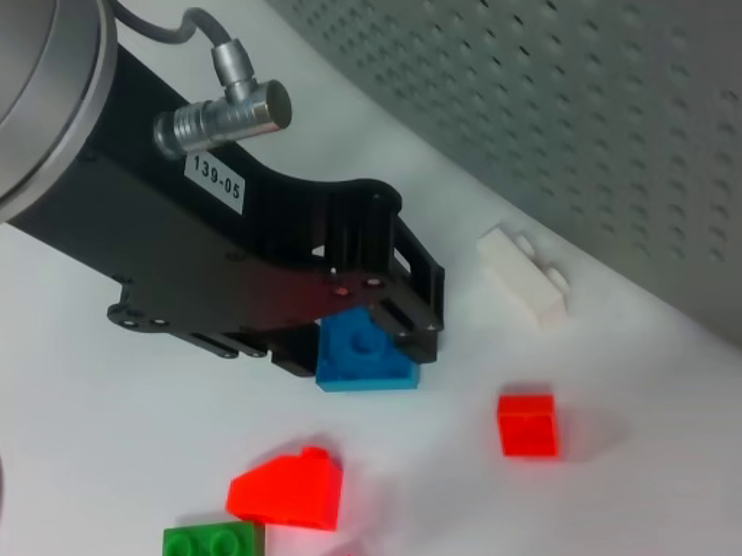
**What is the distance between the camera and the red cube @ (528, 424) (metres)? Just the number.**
0.255

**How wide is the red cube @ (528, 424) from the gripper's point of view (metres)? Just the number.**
0.016

